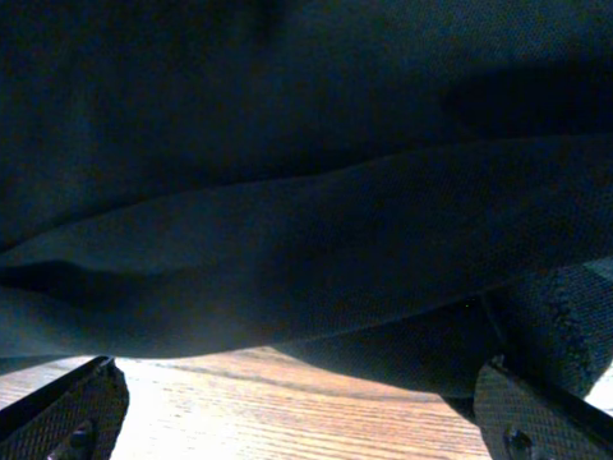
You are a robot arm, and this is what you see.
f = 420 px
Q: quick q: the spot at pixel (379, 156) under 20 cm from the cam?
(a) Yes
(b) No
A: a
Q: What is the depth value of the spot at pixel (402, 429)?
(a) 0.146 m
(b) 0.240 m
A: a
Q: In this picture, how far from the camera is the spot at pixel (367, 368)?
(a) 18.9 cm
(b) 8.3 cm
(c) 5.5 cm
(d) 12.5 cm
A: d
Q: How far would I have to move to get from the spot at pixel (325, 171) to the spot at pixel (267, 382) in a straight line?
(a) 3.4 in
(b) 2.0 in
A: a
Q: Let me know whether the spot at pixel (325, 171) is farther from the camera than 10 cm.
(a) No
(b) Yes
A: b
